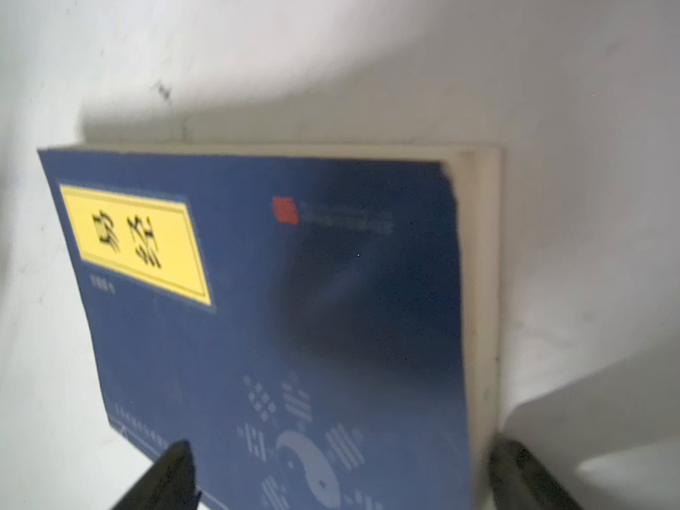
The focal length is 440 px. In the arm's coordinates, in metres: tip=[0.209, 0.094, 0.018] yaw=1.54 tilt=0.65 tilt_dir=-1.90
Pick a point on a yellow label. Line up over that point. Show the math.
Yellow label: pixel (135, 243)
Where the gripper would land: (358, 445)
Gap right in the picture ≈ -0.086 m
Gap up in the picture ≈ 0.027 m
Picture right, in the arm's axes = (cos(yaw), sin(yaw)) = (cos(1.54), sin(1.54)) = (0.031, 1.000)
Picture up, in the arm's axes = (-sin(yaw), cos(yaw)) = (-1.000, 0.031)
Move = gap right × picture right + gap up × picture up = -0.086 × (0.031, 1.000) + 0.027 × (-1.000, 0.031) = (-0.030, -0.085) m
Target = tip + move = (0.209, 0.094) + (-0.030, -0.085) = (0.179, 0.009) m
Distance to move = √((-0.030)² + (-0.085)²) = 0.090 m
Lined up before the move (within 0.02 m)? 0.090 ≥ 0.02, so no
